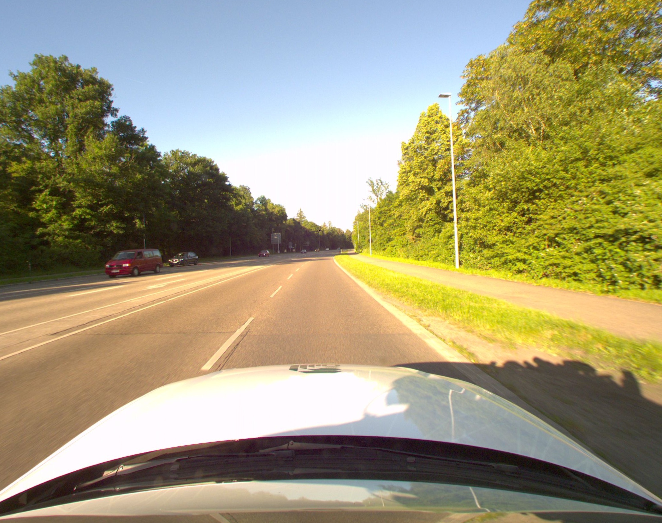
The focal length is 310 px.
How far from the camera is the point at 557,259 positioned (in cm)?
1097

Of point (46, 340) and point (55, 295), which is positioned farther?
point (55, 295)

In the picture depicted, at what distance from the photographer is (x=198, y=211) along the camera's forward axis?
45751 millimetres

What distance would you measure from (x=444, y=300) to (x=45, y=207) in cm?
3672

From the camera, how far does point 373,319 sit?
692 centimetres

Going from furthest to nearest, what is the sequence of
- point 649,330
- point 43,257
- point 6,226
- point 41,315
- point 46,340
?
point 43,257 → point 6,226 → point 41,315 → point 649,330 → point 46,340

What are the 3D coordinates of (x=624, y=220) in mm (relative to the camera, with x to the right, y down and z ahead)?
(7524, -1061, 8521)

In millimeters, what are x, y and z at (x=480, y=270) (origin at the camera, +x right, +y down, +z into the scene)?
(7372, 434, 16097)

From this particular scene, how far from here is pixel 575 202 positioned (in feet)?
36.3

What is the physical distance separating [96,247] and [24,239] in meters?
7.54

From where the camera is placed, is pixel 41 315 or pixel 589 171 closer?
pixel 41 315

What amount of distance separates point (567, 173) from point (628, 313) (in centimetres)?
714

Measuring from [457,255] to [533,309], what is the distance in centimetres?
1146

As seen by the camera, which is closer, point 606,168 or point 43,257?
point 606,168

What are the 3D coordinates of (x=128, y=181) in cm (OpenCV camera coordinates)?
(-2179, -847, 3148)

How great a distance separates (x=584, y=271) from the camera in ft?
33.3

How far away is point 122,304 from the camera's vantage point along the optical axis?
8.73 meters

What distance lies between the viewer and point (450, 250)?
21659 millimetres

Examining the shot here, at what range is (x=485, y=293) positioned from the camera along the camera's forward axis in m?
10.4

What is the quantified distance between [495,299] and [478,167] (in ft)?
37.4

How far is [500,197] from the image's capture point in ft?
47.0

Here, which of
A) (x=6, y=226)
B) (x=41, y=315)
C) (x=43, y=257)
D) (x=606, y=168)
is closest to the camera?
(x=41, y=315)

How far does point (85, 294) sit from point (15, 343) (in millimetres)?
7176
